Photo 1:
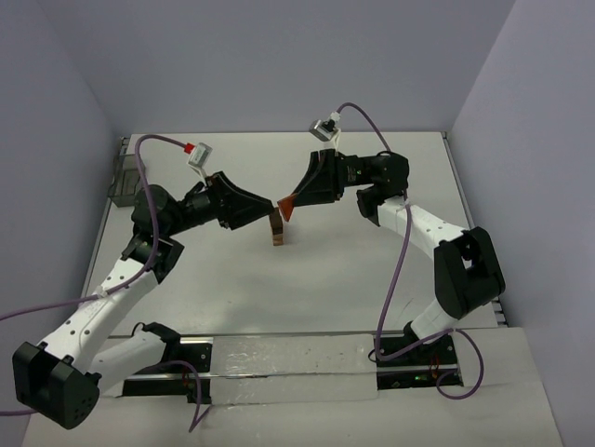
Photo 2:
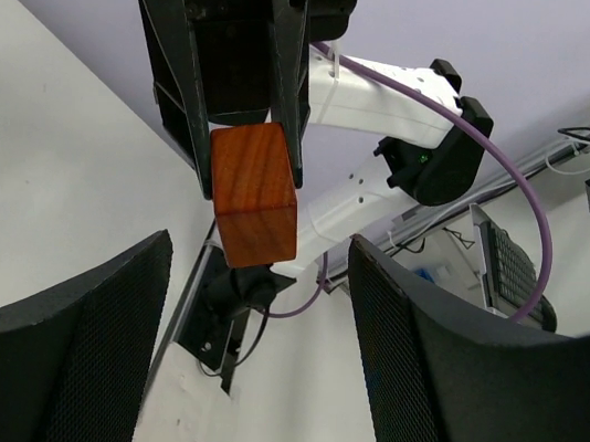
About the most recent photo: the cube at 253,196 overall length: 6 centimetres
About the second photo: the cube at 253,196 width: 3 centimetres
